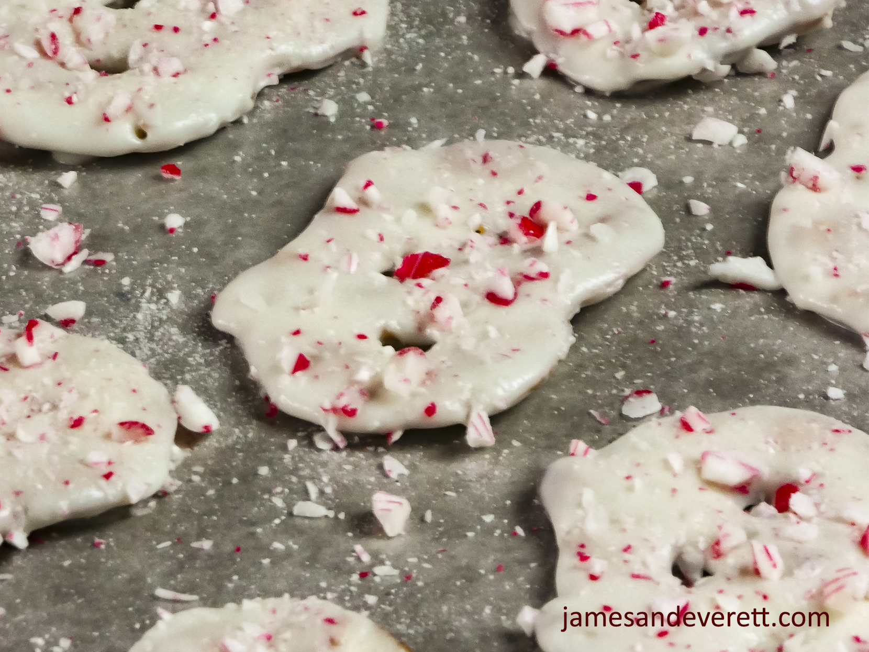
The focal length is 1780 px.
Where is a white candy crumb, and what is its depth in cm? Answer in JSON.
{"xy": [746, 273], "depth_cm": 26.9}
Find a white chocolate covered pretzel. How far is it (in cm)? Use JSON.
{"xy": [435, 284], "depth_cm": 26.3}
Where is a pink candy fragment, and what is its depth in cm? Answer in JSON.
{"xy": [727, 470], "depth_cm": 24.1}
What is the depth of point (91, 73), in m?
0.286
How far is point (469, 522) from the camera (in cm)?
24.4
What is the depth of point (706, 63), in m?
0.293
